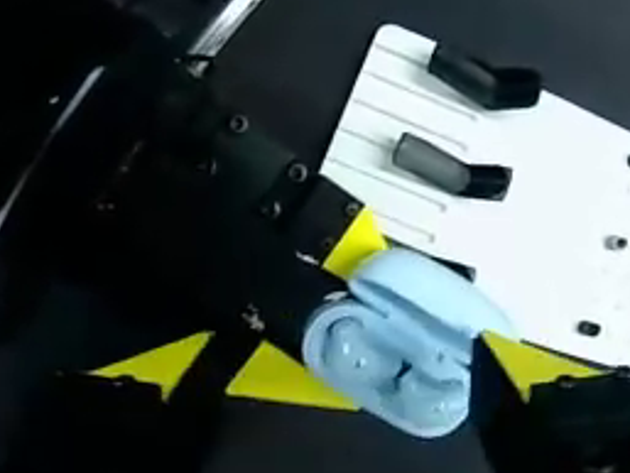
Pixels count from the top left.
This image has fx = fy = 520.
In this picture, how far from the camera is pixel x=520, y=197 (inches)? Approximately 12.0 in.
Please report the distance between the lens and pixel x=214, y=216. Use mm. It's 138 mm away.
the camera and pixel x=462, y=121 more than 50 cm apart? No
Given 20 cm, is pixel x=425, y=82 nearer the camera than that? No
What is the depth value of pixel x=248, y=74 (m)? It's 0.310 m away.
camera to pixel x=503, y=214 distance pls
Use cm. About 30.4 cm.
